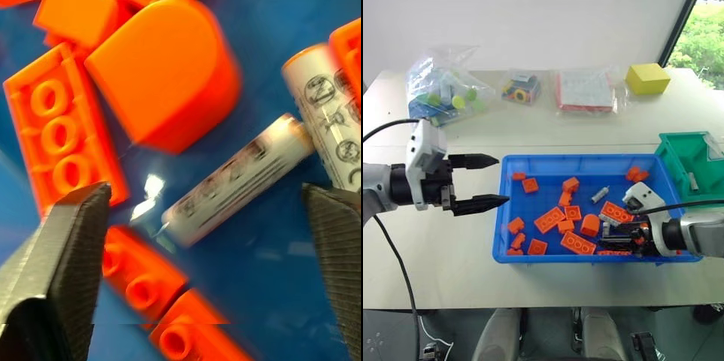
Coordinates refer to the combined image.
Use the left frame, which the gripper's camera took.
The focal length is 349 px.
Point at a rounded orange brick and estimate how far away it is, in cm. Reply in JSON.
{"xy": [165, 74], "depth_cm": 9.3}
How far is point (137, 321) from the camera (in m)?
0.122
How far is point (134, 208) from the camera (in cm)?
12.4
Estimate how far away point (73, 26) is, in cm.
11.9
